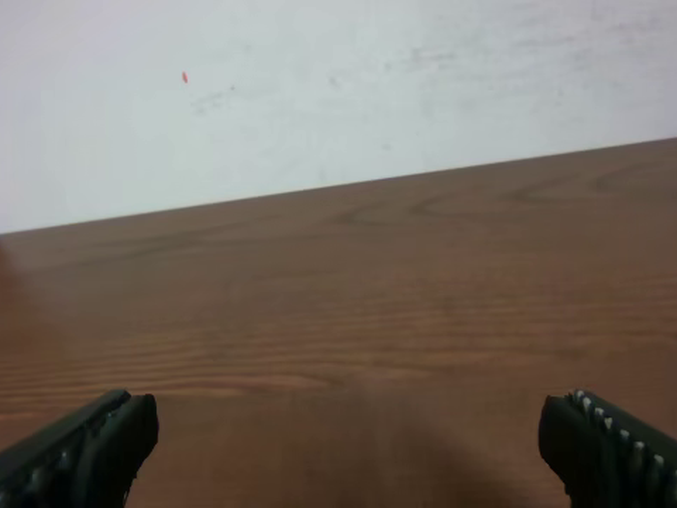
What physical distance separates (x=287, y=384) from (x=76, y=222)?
49.7 cm

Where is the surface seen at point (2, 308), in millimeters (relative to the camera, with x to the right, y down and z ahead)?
(-361, 58, 497)

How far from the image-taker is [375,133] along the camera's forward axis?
0.584m

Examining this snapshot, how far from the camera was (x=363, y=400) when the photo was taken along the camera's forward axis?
1.016 ft

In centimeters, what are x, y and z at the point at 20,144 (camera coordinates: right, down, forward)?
(-41.8, -14.4, 61.0)

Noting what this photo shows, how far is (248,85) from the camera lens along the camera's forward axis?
561 millimetres

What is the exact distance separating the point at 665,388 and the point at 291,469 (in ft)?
0.770

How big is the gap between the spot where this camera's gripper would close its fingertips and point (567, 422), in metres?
0.048

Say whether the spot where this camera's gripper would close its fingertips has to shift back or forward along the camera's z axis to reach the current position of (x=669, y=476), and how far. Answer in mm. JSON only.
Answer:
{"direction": "back", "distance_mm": 29}

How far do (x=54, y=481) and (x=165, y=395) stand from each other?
0.292 meters

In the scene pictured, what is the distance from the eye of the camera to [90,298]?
0.485 meters

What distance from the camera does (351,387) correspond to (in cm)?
32.0

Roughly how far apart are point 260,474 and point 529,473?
0.155 meters

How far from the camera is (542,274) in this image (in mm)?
388

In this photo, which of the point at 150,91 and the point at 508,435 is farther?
the point at 150,91

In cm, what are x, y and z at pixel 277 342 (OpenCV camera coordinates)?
(-5.0, 7.2, 37.4)

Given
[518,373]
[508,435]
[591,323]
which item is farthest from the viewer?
[591,323]

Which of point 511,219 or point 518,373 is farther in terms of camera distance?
point 511,219

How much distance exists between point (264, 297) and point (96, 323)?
0.164 metres

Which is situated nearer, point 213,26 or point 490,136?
point 213,26

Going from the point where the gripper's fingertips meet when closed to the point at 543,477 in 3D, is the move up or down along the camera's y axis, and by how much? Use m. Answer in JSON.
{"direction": "down", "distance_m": 0.087}

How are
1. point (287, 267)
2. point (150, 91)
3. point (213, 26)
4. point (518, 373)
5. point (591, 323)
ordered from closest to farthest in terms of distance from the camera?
point (518, 373) → point (591, 323) → point (287, 267) → point (213, 26) → point (150, 91)

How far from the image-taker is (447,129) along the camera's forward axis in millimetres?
579

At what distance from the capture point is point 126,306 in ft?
1.500

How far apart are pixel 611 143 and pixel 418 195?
0.878 feet

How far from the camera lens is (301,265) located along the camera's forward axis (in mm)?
468

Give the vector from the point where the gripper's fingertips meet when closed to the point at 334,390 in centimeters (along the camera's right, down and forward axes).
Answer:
(-0.4, 6.2, 22.6)
